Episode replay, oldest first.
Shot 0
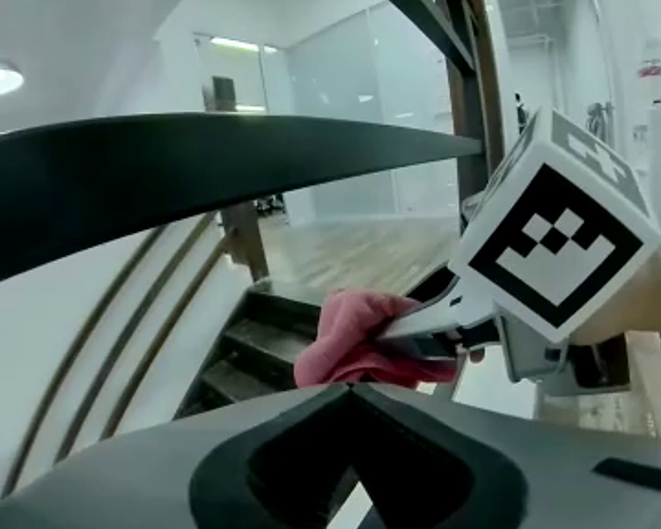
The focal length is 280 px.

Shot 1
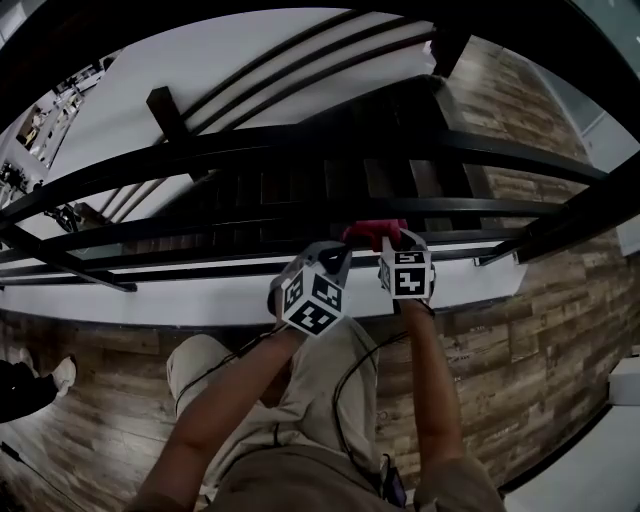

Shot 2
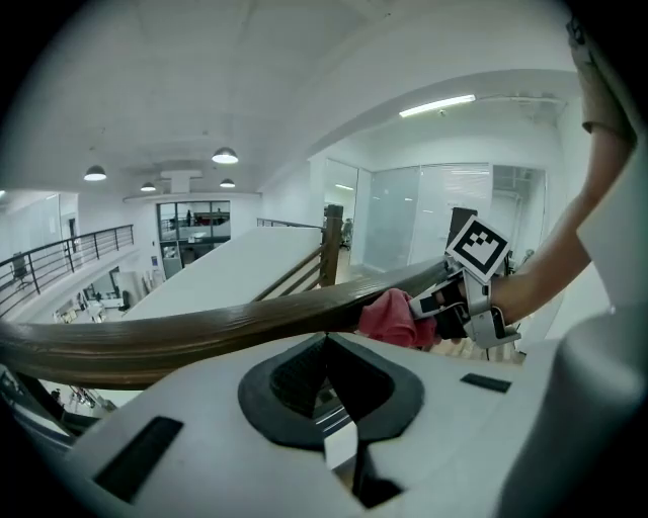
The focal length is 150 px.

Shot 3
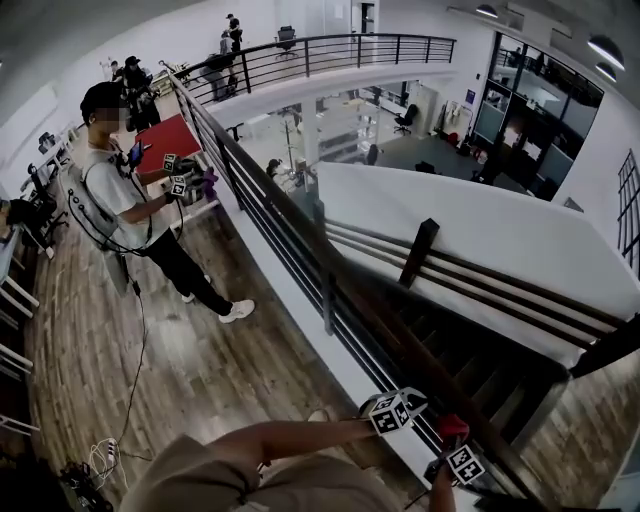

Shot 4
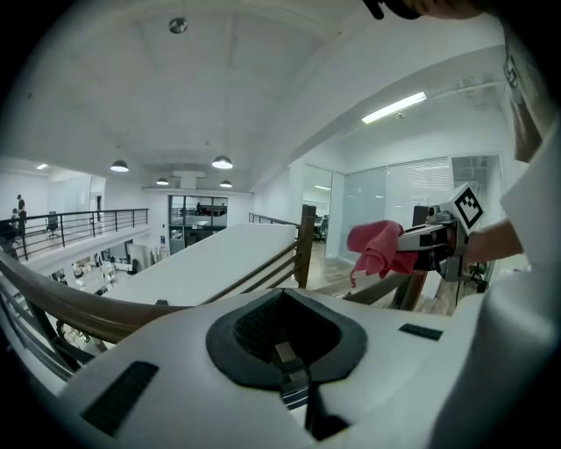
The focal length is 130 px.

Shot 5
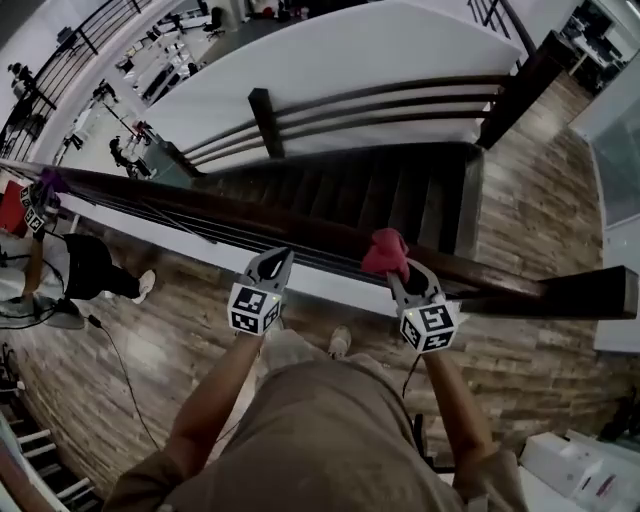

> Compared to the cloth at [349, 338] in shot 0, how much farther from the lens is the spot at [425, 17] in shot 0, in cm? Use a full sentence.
The depth of the spot at [425, 17] in shot 0 exceeds that of the cloth at [349, 338] in shot 0 by 5.4 cm.
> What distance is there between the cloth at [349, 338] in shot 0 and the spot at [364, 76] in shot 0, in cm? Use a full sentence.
The cloth at [349, 338] in shot 0 and the spot at [364, 76] in shot 0 sit about 371.4 cm from each other.
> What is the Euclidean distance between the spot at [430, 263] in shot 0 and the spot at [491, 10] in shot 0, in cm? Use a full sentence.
The real-world distance between the spot at [430, 263] in shot 0 and the spot at [491, 10] in shot 0 is approximately 272.0 cm.
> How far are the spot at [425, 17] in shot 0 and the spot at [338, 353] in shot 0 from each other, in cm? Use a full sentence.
Taking depth into account, the spot at [425, 17] in shot 0 and the spot at [338, 353] in shot 0 are 40.3 cm apart.
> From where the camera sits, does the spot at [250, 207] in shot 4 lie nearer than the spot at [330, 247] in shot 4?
No
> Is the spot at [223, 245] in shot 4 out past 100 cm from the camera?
Yes
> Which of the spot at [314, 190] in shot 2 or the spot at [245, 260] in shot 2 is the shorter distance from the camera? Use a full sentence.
Between the spot at [314, 190] in shot 2 and the spot at [245, 260] in shot 2, the one that comes first in depth is the spot at [245, 260] in shot 2.
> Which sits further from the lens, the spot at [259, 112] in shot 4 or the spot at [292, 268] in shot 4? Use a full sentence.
Comparing the spot at [259, 112] in shot 4 and the spot at [292, 268] in shot 4, the more distant object is the spot at [259, 112] in shot 4.
